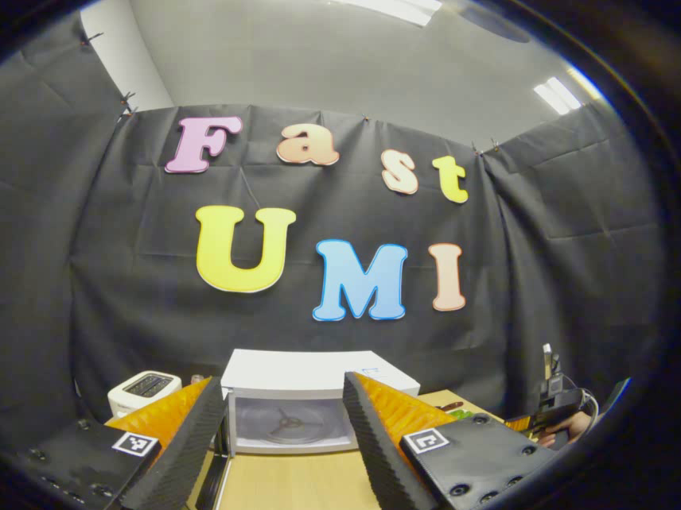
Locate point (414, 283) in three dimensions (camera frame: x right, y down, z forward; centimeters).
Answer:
(30.5, 12.7, 99.5)

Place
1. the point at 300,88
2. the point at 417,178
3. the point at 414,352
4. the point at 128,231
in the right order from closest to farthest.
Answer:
1. the point at 128,231
2. the point at 414,352
3. the point at 417,178
4. the point at 300,88

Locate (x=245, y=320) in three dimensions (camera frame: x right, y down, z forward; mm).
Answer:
(-307, 248, 771)

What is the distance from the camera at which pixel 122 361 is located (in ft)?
1.850

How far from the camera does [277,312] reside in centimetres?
81.6

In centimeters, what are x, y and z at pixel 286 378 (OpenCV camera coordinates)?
(-10.3, 30.4, 48.2)

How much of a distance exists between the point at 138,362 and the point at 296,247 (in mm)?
748

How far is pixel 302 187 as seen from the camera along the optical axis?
3.098 feet

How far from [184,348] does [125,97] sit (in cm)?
140.6

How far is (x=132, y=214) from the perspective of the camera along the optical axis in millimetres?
684

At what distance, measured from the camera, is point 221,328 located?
733 mm

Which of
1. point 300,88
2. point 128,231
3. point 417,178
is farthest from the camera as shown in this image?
point 300,88

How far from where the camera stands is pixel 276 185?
0.916 m

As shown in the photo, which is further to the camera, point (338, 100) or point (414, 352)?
point (338, 100)

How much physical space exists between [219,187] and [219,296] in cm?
46.4

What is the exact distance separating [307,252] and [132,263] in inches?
24.86

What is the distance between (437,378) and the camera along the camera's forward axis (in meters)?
0.909

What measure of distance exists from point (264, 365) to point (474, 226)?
114.2 centimetres

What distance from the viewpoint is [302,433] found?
1.687ft

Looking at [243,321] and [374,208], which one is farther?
[374,208]

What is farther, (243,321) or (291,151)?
(291,151)

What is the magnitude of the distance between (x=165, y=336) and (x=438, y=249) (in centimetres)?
112.7

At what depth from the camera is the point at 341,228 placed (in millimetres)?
956
